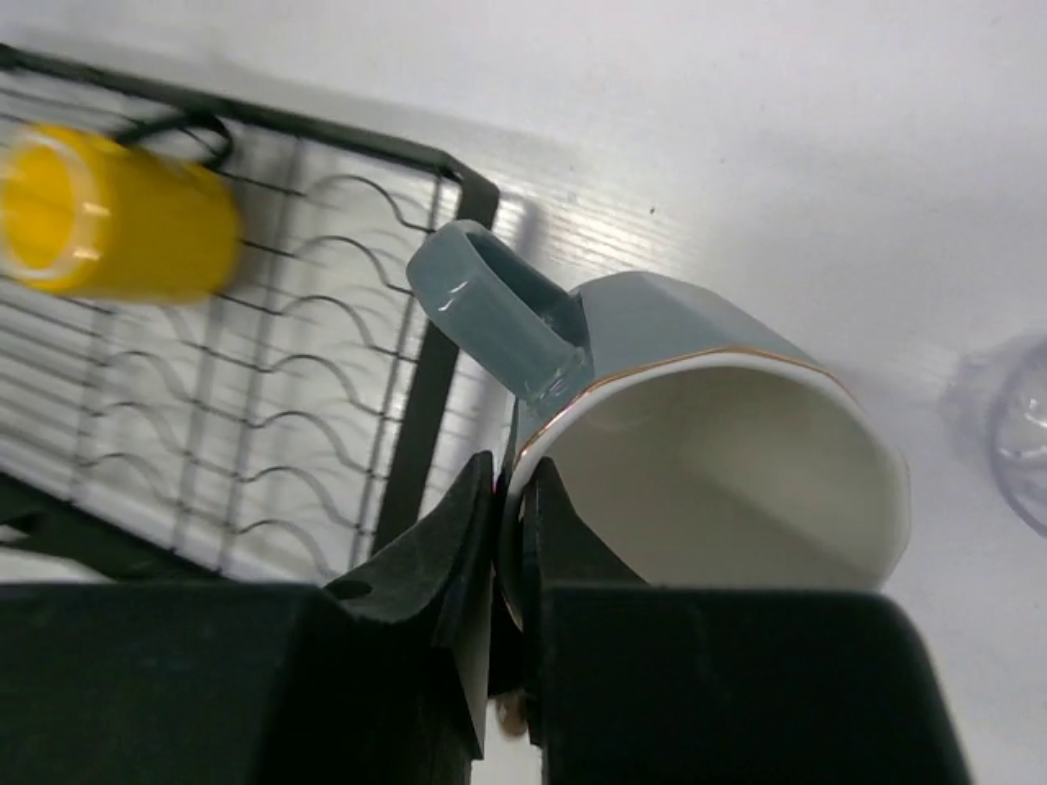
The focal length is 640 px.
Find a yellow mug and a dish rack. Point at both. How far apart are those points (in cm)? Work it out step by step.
Yellow mug: at (110, 219), depth ≈ 30.6 cm
Dish rack: at (252, 429), depth ≈ 40.6 cm
Difference across the image ≈ 11.0 cm
Depth difference = 40.6 - 30.6 = 10.0 cm
Distance = √(difference across the image² + depth difference²) = √(11.0² + 10.0²) = 14.9 cm
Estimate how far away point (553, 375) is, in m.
0.133
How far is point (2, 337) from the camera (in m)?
0.467
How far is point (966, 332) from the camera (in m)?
0.301
